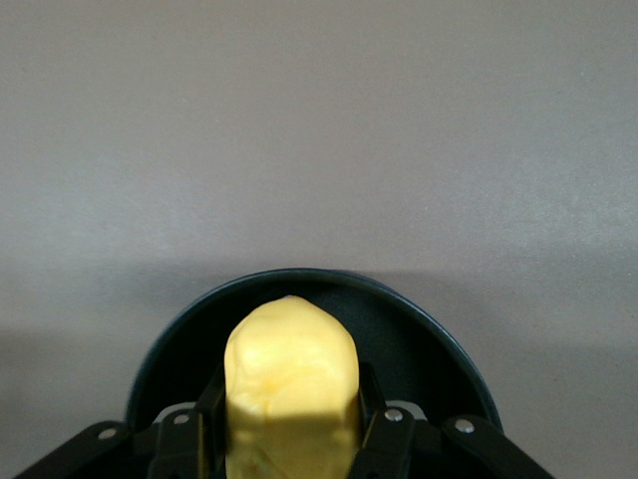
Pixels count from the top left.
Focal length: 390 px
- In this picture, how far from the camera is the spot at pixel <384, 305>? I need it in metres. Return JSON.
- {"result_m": 0.225}
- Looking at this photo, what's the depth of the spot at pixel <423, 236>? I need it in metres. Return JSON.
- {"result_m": 0.240}
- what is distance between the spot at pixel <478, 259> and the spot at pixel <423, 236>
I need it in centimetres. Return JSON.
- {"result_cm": 3.6}
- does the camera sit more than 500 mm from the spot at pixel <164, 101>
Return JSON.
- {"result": false}
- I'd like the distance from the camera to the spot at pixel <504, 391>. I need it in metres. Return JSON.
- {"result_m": 0.233}
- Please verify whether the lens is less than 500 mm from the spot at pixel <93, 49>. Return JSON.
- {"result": true}
